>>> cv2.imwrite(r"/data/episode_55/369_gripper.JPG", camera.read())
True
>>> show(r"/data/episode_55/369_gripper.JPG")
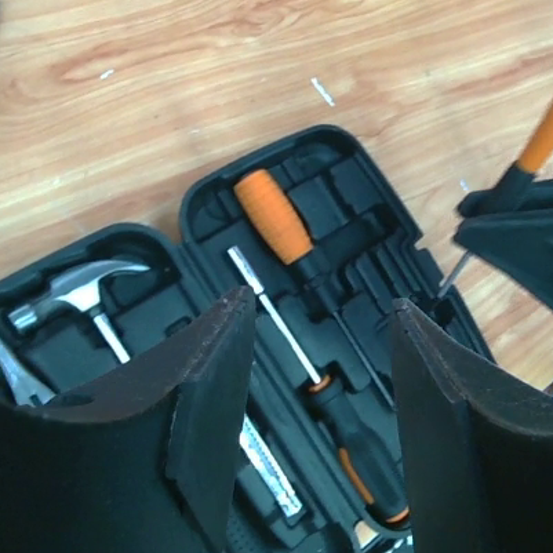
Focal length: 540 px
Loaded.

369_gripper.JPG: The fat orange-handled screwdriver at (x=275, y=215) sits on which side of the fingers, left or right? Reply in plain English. The fat orange-handled screwdriver at (x=275, y=215) lies to the gripper's left.
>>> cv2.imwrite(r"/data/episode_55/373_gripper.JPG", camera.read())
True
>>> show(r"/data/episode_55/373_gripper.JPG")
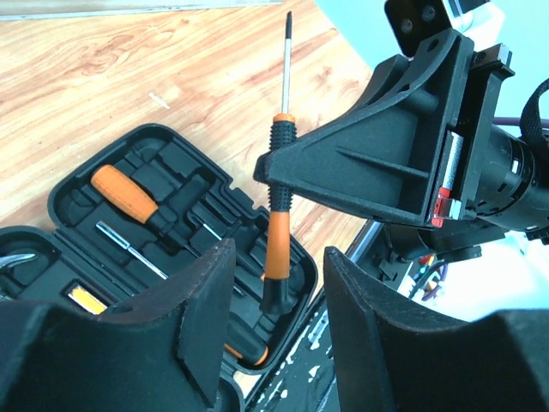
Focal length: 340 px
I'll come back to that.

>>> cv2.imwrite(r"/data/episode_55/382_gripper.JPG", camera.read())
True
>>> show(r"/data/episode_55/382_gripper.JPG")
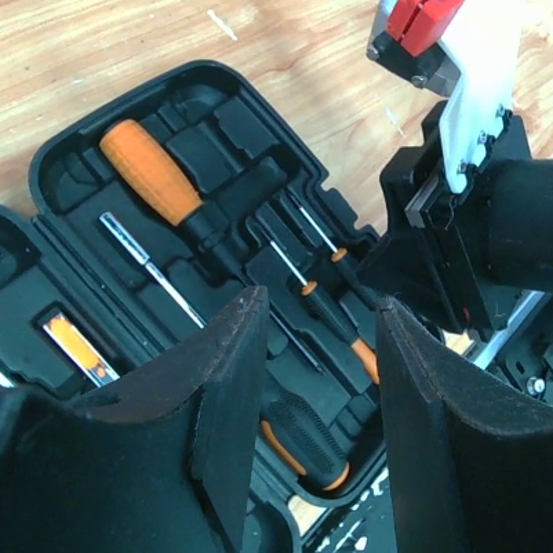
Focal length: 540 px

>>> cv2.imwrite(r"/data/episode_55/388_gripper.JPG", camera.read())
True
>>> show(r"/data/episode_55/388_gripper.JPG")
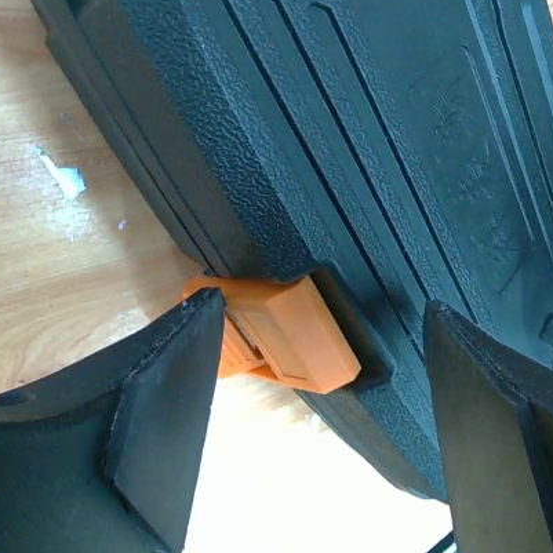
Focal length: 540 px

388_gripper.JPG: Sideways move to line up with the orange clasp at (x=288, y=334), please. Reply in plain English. Laterally, the orange clasp at (x=288, y=334) lies away from the gripper tips by 0.008 m to the left.
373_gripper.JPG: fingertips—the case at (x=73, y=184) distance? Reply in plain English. The case at (x=73, y=184) sits 0.236 m from the gripper's fingertips.
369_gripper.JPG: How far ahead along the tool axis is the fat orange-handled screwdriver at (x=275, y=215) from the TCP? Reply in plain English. For the fingertips to be even with the fat orange-handled screwdriver at (x=275, y=215), the arm must advance 0.148 m.
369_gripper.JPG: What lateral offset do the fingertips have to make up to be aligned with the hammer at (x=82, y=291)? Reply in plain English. In the left-right direction, the hammer at (x=82, y=291) is displaced from the claw by 0.131 m to the left.
